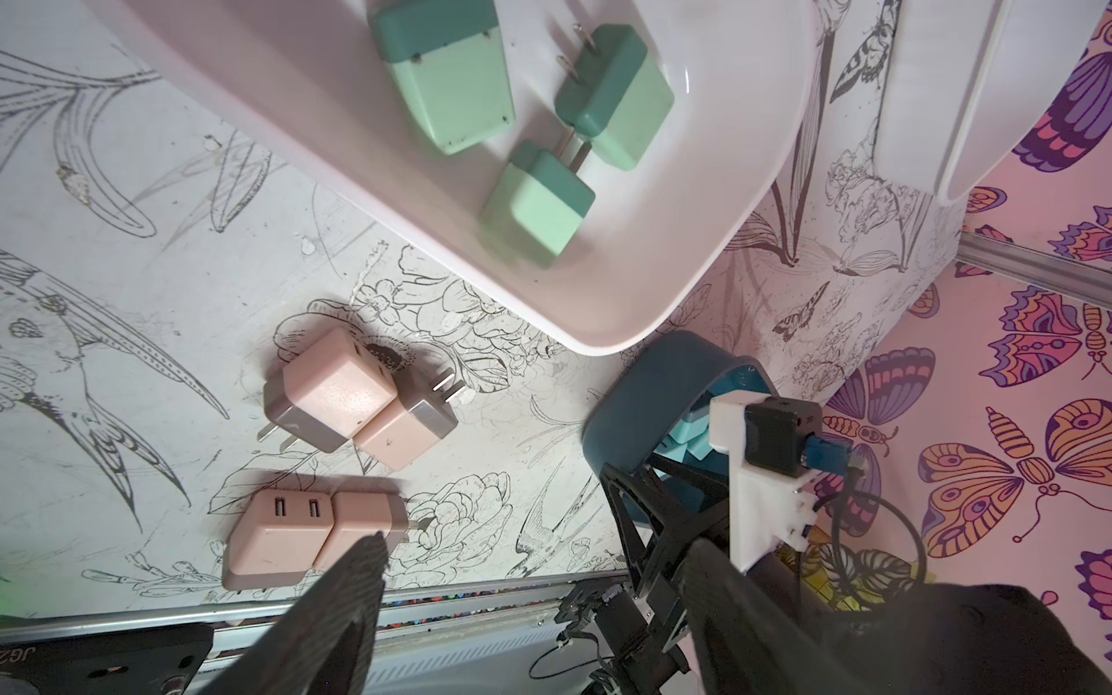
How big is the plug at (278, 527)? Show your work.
Actual size ≈ 5.1 cm
Opposite edges: (275, 586), (281, 490)
Size in the image = √((281 - 275)² + (586 - 490)²) = 96 px
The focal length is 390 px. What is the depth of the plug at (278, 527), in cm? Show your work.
Distance = focal length · actual size / size in the image = 390 · 5.1 / 96 = 20.7 cm
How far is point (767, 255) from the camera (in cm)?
36.1
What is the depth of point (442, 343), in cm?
22.9
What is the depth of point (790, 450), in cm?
20.8
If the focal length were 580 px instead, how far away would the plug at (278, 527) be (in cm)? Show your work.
Distance = focal length · actual size / size in the image = 580 · 5.1 / 96 = 30.8 cm
